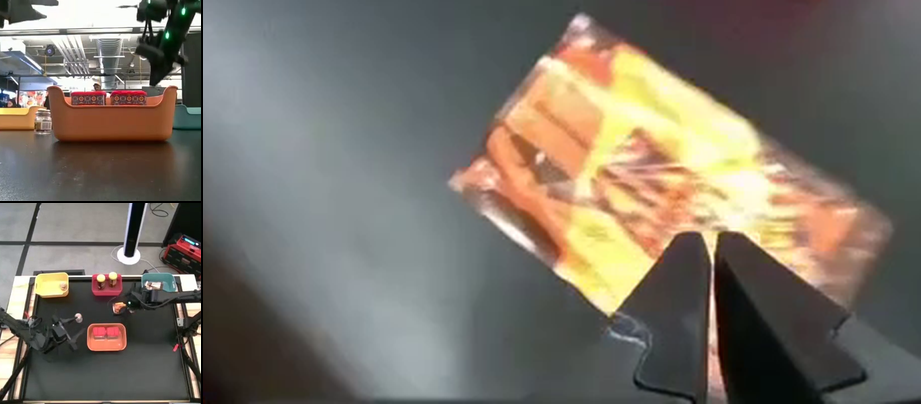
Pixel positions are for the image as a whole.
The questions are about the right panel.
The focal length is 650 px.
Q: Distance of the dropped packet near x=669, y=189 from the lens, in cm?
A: ~22.3 centimeters.
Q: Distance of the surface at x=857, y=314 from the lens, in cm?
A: ~21.6 centimeters.
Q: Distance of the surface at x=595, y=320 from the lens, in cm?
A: ~22.1 centimeters.
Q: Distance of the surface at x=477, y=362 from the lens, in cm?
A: ~22.1 centimeters.
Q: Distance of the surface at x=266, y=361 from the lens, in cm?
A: ~22.5 centimeters.
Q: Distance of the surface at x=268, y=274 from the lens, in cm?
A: ~22.9 centimeters.
